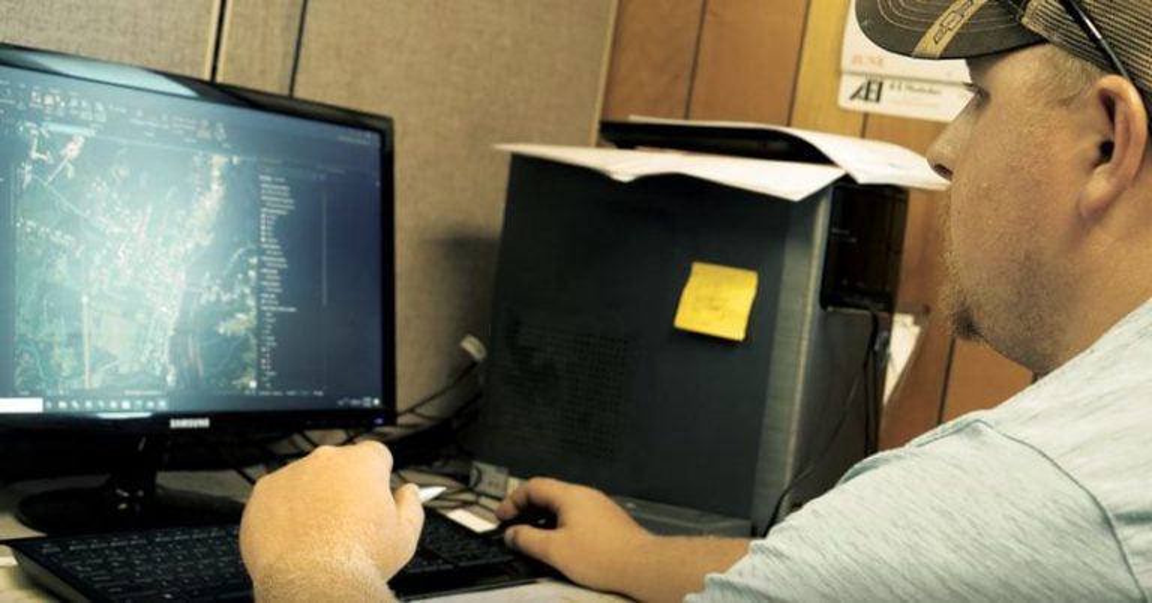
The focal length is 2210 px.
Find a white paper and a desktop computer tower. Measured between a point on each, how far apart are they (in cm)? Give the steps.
White paper: at (692, 165), depth ≈ 216.1 cm
Desktop computer tower: at (663, 375), depth ≈ 218.7 cm
Offset across the image ≈ 20.8 cm
Depth offset = 218.7 - 216.1 = 2.6 cm
Total distance = √(offset across the image² + depth offset²) = √(20.8² + 2.6²) = 21.0 cm
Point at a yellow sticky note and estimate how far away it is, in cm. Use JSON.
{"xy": [717, 300], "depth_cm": 216.6}
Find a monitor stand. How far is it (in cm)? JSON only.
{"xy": [125, 503], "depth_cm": 193.8}
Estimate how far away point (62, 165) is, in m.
1.862
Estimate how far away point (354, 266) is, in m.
2.093
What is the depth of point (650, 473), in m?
2.187
